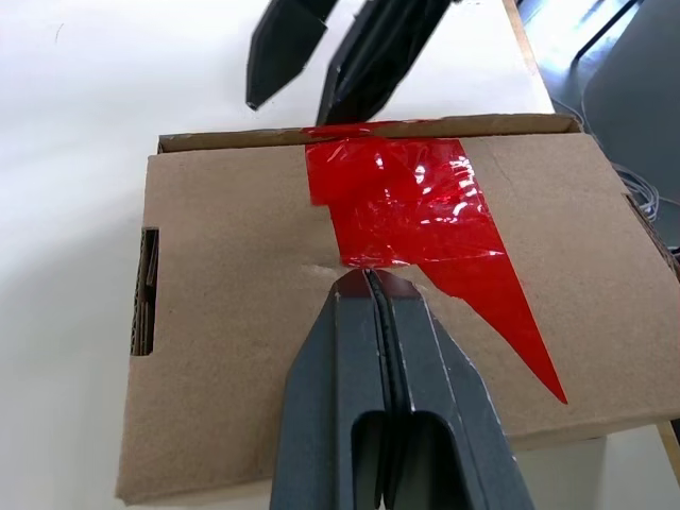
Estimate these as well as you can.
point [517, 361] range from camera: 9.7 centimetres.
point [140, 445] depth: 8.2 centimetres.
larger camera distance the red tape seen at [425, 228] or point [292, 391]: The red tape seen at [425, 228].
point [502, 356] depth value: 9.8 centimetres.
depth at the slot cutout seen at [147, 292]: 10.1 centimetres.
